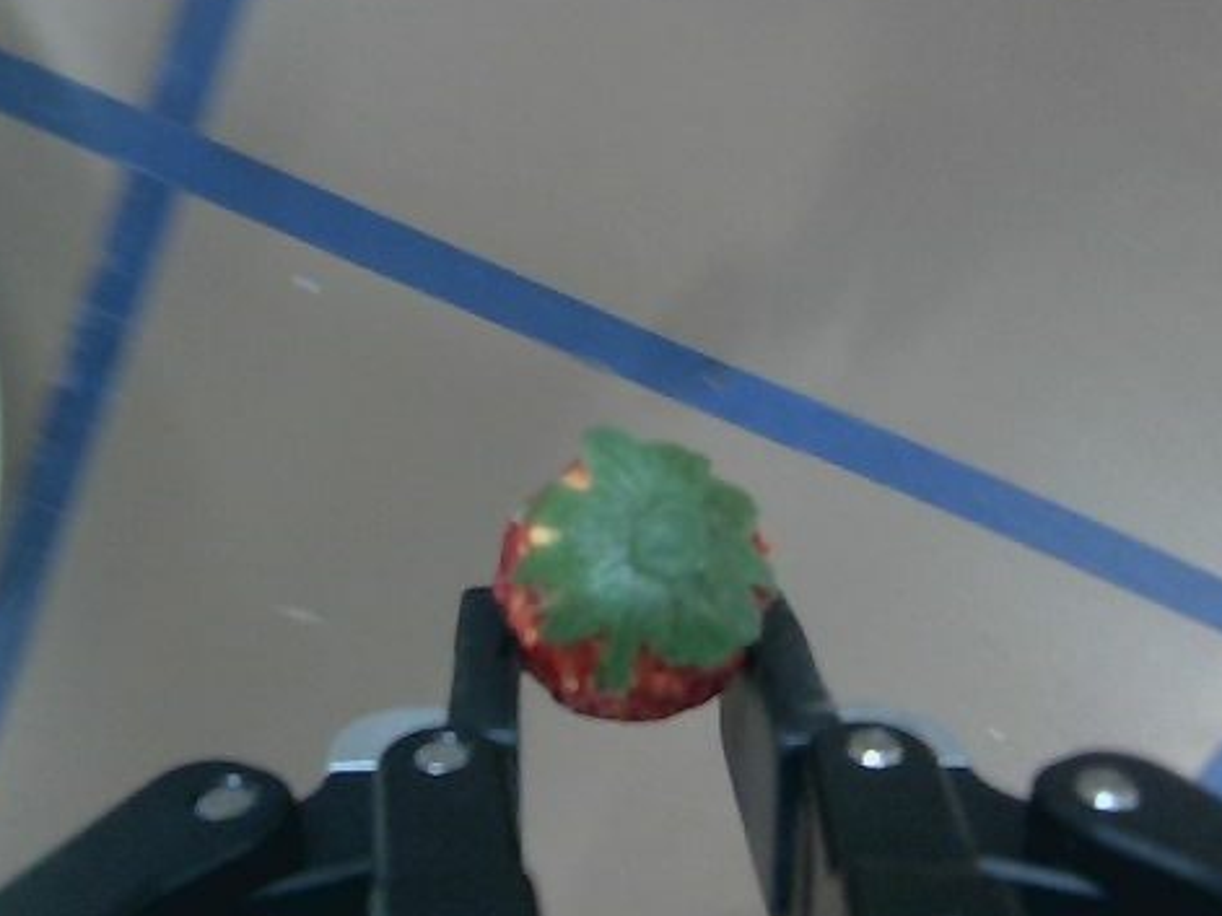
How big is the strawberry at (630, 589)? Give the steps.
True span ≈ 3.3 cm
Edge pixels: (546, 687), (725, 482)
Span in pixels = √((725 − 546)² + (687 − 482)²) = 272 px
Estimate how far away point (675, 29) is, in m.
0.19
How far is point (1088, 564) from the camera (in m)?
0.23
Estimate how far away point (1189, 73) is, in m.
0.20
